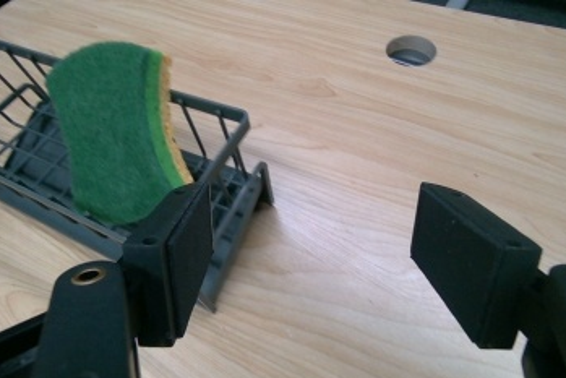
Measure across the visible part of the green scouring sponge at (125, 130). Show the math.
Physical span ≈ 6.3 cm
Endpoints: (67, 144), (170, 120)
Span in the image = √((170 - 67)² + (144 - 120)²) = 106 px
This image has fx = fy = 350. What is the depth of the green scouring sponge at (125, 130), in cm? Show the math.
Distance = focal length × physical span / span in the image = 350 × 6.3 / 106 = 20.8 cm
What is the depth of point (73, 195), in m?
0.210
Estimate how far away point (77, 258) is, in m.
0.272
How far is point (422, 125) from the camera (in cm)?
30.7
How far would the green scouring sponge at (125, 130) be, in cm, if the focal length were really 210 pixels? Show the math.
Distance = focal length × physical span / span in the image = 210 × 6.3 / 106 = 12.5 cm
